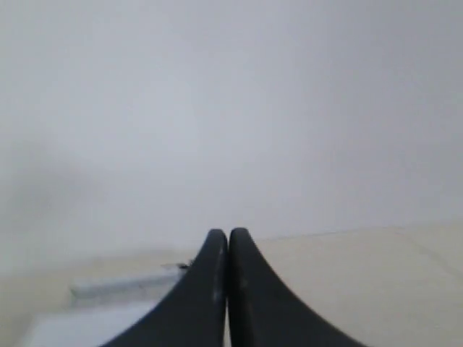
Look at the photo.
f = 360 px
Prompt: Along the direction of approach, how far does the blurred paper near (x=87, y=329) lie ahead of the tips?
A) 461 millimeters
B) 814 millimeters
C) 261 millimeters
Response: C

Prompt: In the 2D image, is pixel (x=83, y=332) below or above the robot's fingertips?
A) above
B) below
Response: B

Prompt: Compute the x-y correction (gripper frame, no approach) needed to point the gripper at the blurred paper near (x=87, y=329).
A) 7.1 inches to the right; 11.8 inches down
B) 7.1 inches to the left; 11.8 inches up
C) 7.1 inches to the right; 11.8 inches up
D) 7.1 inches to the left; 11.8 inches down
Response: D

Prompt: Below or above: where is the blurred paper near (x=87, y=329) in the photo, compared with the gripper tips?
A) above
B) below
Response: B

